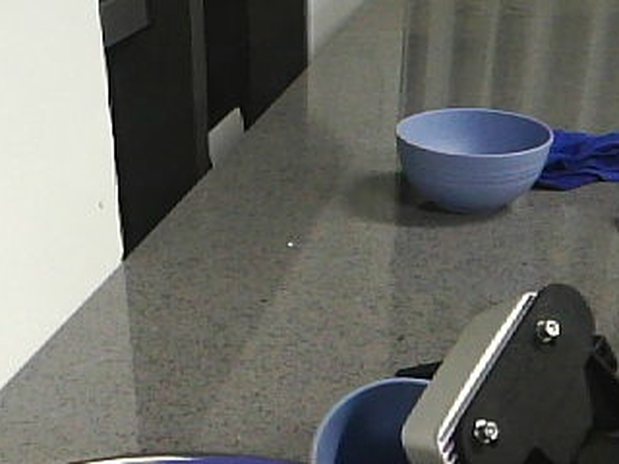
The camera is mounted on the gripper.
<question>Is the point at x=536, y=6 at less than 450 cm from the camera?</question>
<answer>yep</answer>
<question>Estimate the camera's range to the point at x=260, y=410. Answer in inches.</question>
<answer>Estimated at 24.4 in.</answer>
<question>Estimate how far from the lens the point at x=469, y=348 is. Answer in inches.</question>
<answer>Its depth is about 12.4 in.</answer>
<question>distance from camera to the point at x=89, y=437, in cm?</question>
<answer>It's about 58.2 cm away.</answer>
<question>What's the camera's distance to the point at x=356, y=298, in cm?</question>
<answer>I'd say 75.9 cm.</answer>
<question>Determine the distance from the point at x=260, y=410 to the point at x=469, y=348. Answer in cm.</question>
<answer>It's about 32.4 cm.</answer>
